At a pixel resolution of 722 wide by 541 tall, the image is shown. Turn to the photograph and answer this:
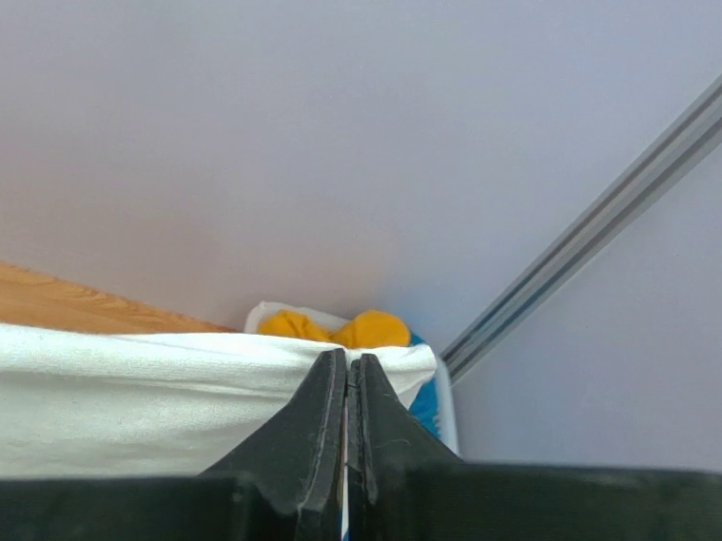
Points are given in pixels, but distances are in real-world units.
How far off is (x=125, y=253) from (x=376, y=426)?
0.66 meters

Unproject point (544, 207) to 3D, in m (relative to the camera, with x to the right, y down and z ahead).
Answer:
(0.188, -0.064, 0.638)

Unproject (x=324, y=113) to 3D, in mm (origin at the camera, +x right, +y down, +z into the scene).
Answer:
(-33, -141, 558)

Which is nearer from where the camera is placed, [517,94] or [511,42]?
[511,42]

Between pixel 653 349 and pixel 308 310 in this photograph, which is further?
pixel 308 310

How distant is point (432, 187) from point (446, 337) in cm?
25.5

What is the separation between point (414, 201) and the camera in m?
0.63

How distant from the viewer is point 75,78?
53.6 cm

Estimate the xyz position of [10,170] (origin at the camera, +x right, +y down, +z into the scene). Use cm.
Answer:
(-35.5, -10.1, 61.3)

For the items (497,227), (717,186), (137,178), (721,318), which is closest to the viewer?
(721,318)

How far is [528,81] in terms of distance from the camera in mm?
532

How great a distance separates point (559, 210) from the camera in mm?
639

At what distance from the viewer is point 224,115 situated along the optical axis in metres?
0.56

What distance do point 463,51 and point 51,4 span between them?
1.099ft

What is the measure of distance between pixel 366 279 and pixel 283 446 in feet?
2.09

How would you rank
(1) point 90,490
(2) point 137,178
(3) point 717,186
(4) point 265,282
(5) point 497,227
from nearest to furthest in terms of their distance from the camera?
(1) point 90,490 < (3) point 717,186 < (2) point 137,178 < (5) point 497,227 < (4) point 265,282

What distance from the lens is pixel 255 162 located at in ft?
1.97

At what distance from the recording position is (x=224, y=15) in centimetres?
49.4

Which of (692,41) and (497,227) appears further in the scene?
(497,227)

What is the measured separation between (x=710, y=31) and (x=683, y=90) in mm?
52

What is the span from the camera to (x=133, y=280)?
0.73 metres

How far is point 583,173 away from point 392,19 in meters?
0.24

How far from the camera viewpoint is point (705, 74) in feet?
1.73
